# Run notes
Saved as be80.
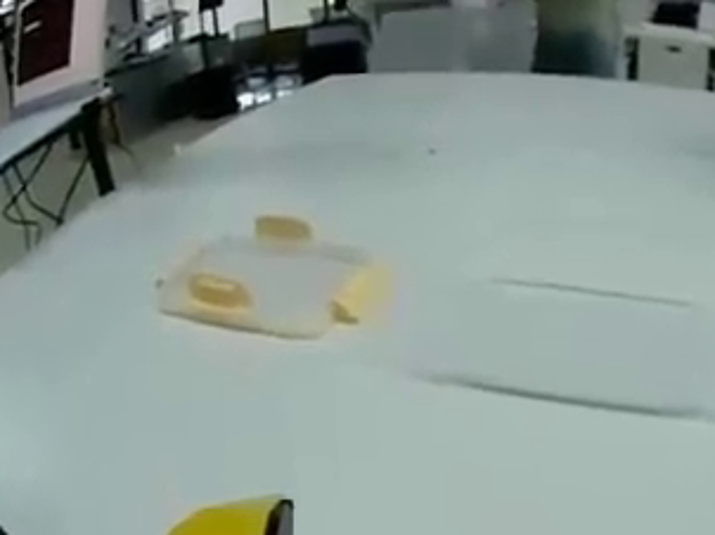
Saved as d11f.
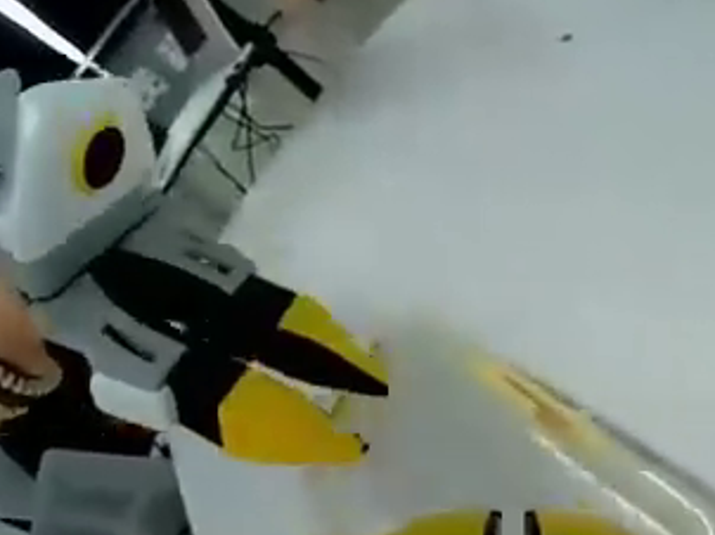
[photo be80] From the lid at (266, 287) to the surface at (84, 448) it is 19 cm.
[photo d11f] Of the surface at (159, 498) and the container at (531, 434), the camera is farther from the surface at (159, 498).
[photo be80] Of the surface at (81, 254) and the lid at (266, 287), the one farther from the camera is the surface at (81, 254).
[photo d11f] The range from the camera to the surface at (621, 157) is 27 cm.
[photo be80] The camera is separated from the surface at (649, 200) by 44 cm.
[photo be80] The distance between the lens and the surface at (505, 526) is 19 cm.
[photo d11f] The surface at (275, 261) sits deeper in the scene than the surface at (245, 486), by 17 cm.
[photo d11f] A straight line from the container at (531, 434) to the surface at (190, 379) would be 16 cm long.
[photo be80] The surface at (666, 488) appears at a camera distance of 19 cm.
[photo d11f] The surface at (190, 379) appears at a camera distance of 16 cm.
